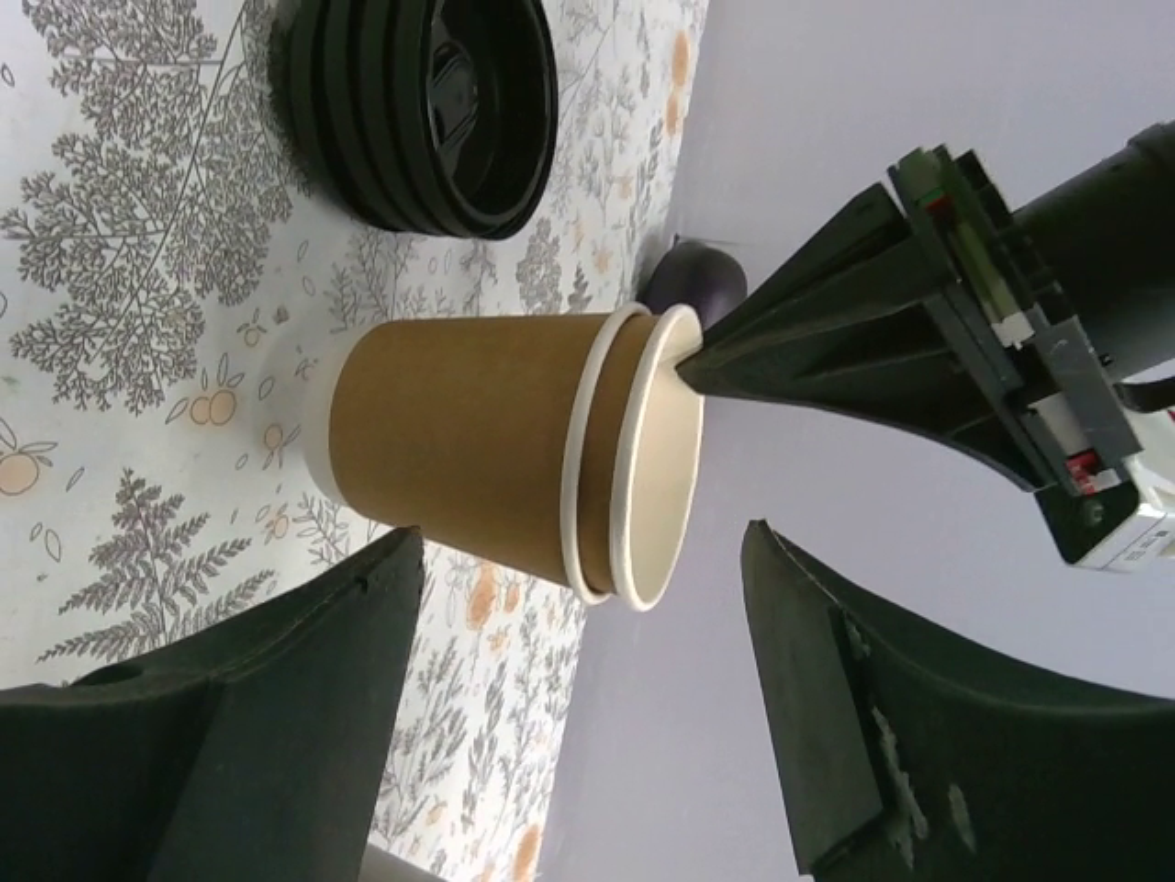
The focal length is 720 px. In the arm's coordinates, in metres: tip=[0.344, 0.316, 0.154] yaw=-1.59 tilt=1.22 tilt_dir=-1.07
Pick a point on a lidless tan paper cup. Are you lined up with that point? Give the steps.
Lidless tan paper cup: pixel (533, 440)
Spot straight below the gripper: (125, 445)
Gap right in the picture ≈ 0.033 m
Gap up in the picture ≈ 0.007 m
Picture right, in the arm's axes = (cos(yaw), sin(yaw)) = (cos(-1.59), sin(-1.59)) = (-0.019, -1.000)
Picture up, in the arm's axes = (-sin(yaw), cos(yaw)) = (1.000, -0.019)
Move = gap right * picture right + gap up * picture up = 0.033 * (-0.019, -1.000) + 0.007 * (1.000, -0.019) = (0.006, -0.033) m
Target = tip + move = (0.344, 0.316) + (0.006, -0.033) = (0.350, 0.283) m
Length of the move = sqrt(0.006^2 + (-0.033)^2) = 0.034 m
Lined up (within 0.02 m)? 0.034 >= 0.02, so no
